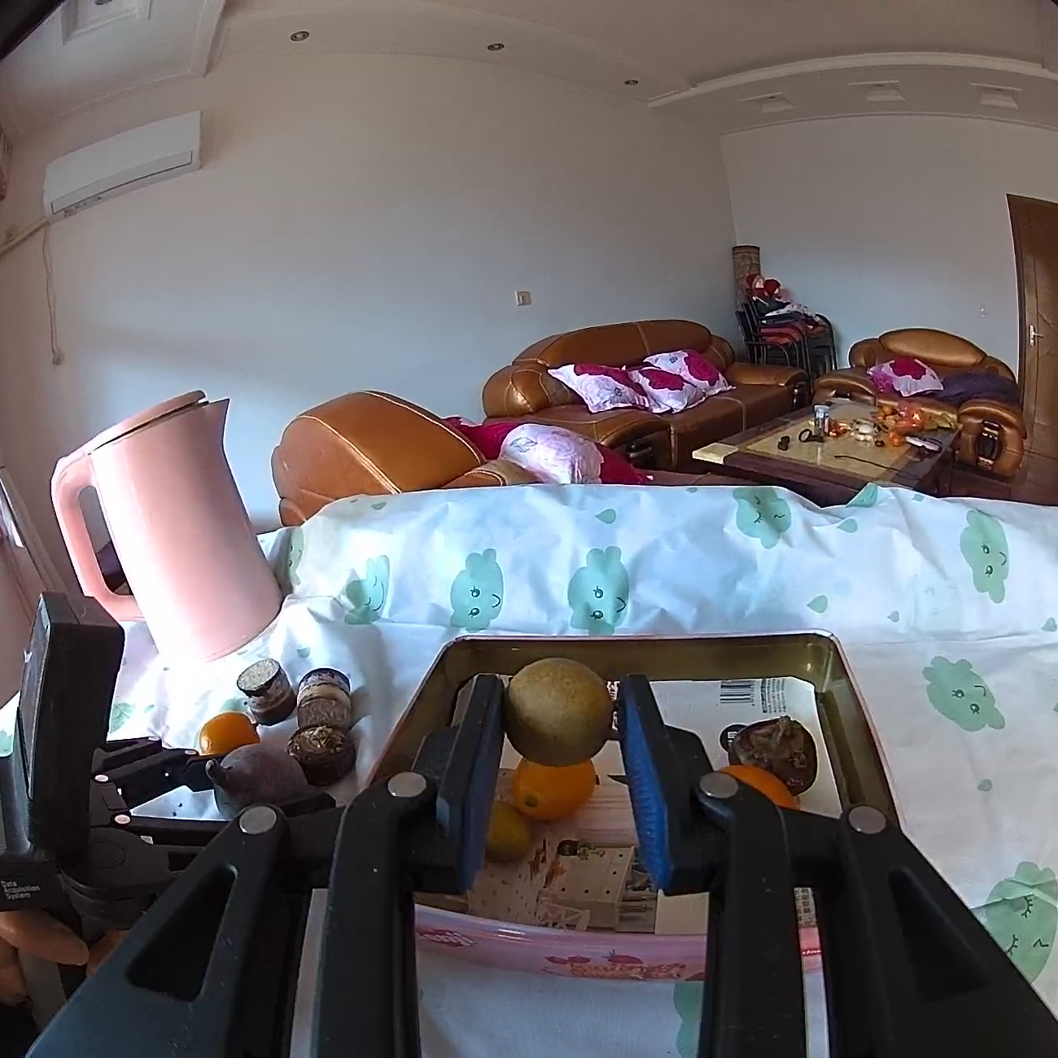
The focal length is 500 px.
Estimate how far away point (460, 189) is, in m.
2.215
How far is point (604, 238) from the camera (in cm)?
292.0
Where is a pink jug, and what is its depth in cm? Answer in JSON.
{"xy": [205, 589], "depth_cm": 34.2}
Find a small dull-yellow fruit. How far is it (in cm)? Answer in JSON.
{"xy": [557, 714], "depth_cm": 10.9}
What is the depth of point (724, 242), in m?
3.708
